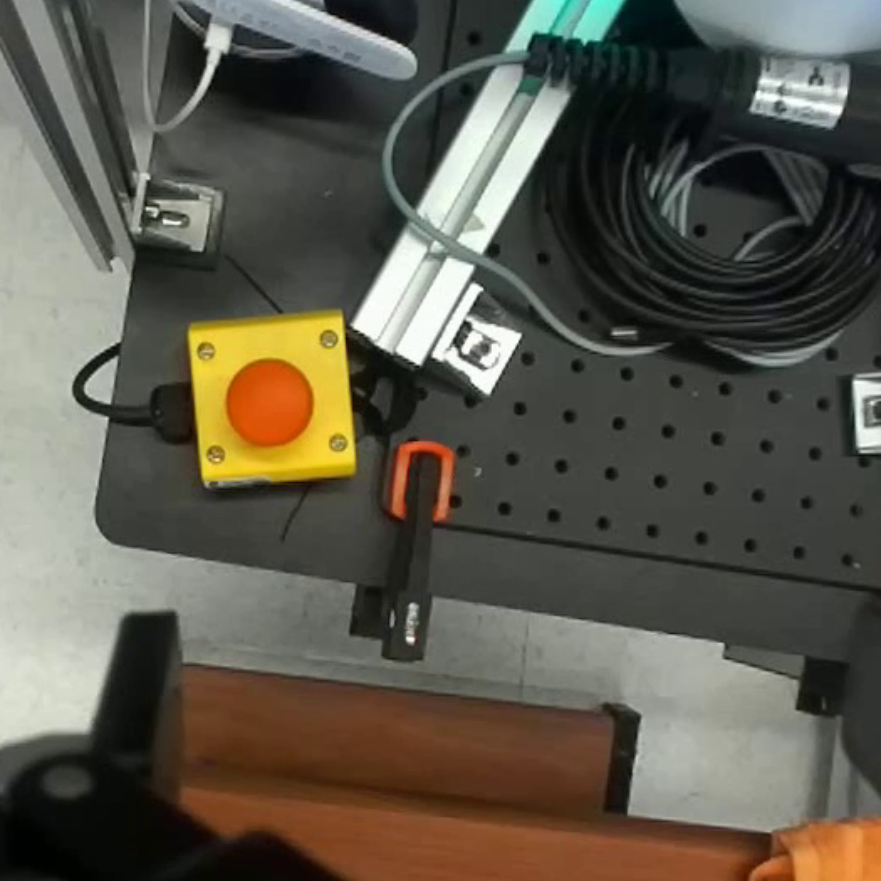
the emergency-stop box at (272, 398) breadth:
7.3 centimeters.
